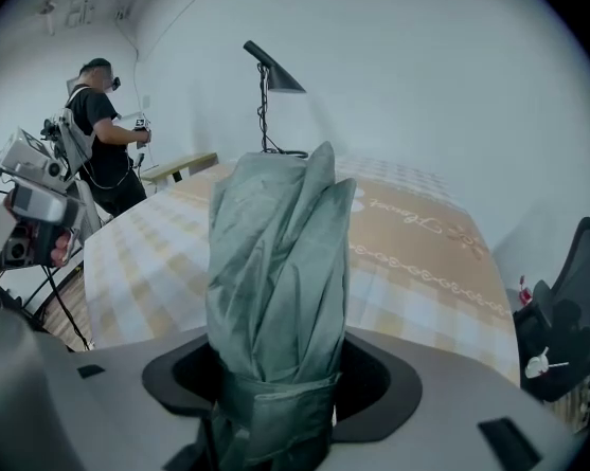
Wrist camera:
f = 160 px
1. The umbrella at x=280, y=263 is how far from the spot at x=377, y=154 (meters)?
0.777 m
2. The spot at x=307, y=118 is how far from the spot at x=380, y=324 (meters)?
0.872 m
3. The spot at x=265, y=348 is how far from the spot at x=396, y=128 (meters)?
0.813 m
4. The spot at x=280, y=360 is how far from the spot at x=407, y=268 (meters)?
0.199 m
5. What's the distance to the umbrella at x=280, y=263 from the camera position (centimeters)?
7.4 cm
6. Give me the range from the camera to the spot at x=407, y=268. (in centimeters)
18.8 cm
